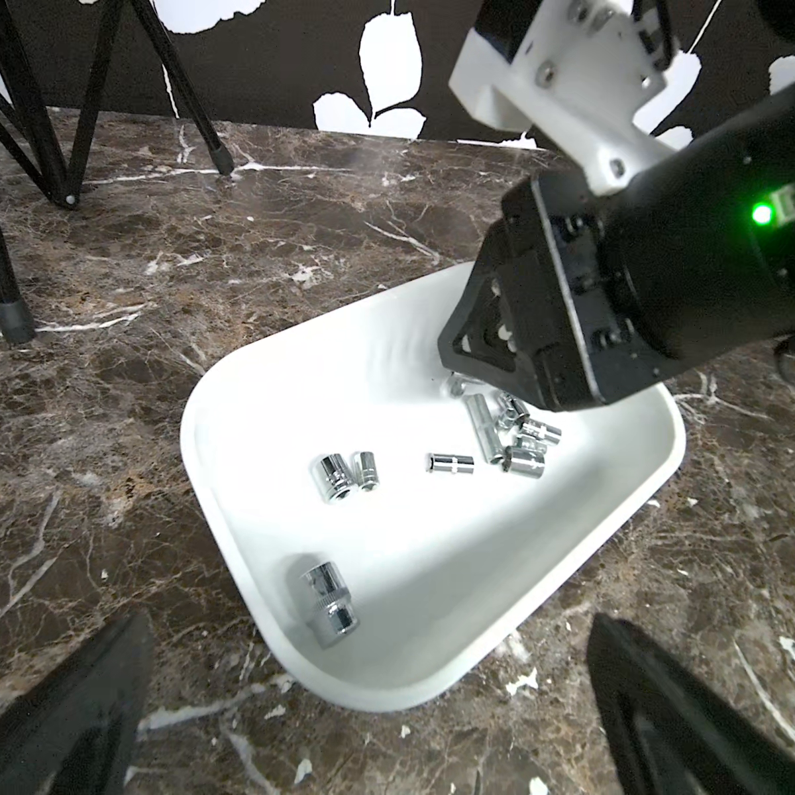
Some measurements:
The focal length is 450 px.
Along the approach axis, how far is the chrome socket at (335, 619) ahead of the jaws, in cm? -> 7.1 centimetres
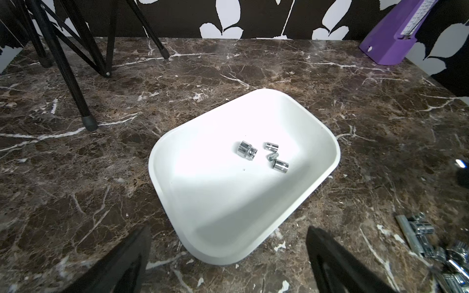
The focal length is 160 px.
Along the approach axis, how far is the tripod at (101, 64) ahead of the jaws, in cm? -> 30.2 centimetres
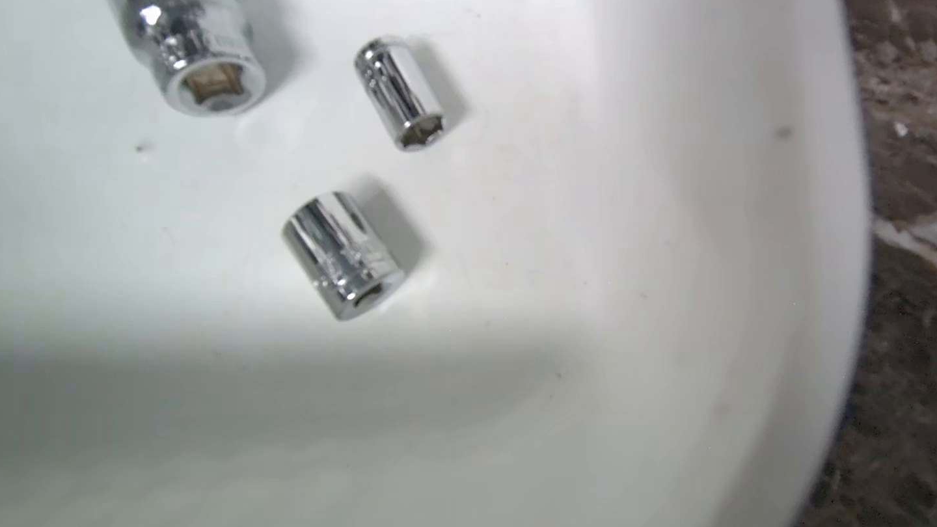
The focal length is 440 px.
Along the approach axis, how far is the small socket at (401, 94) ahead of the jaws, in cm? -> 4.1 centimetres
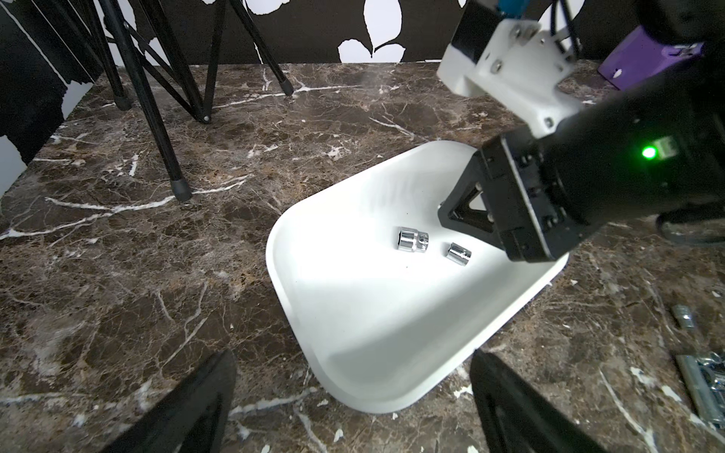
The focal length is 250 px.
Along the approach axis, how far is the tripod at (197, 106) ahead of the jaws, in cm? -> 31.9 centimetres
